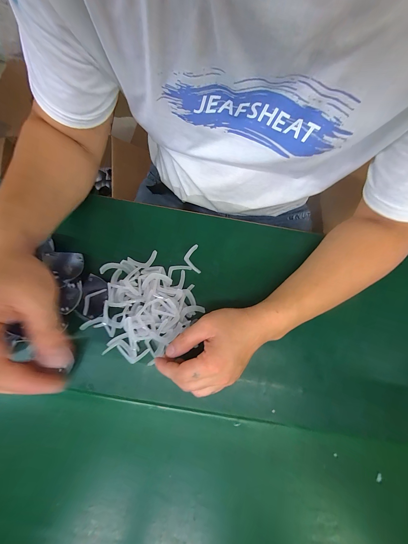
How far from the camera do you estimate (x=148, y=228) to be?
18.18 inches

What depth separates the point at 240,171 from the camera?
0.35 m

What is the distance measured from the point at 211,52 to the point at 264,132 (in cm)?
10.3

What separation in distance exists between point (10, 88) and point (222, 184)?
1.22 meters

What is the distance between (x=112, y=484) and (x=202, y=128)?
924mm

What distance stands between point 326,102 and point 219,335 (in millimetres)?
278

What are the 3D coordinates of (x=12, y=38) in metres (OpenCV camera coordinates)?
(-0.912, -1.115, 1.029)

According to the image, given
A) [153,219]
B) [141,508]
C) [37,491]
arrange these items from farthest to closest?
1. [141,508]
2. [37,491]
3. [153,219]

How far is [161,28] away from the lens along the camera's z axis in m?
0.19

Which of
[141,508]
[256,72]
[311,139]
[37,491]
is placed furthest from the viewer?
[141,508]

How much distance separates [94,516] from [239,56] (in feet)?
3.25

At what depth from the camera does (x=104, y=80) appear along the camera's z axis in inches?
10.01

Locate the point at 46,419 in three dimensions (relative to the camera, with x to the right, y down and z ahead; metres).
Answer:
(-0.458, 0.428, 0.625)

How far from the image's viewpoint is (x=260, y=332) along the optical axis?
0.28m

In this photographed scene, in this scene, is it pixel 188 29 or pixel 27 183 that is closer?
pixel 188 29

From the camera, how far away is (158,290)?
1.077ft

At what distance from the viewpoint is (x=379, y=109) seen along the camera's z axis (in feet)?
0.68

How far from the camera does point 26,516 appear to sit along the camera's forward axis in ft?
1.70

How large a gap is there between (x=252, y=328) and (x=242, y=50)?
288mm

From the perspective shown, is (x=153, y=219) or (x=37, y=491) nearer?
(x=153, y=219)

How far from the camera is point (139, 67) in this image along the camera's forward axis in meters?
0.23

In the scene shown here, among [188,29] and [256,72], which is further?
[256,72]

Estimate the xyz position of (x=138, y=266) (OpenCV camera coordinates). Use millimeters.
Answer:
(-104, -8, 343)
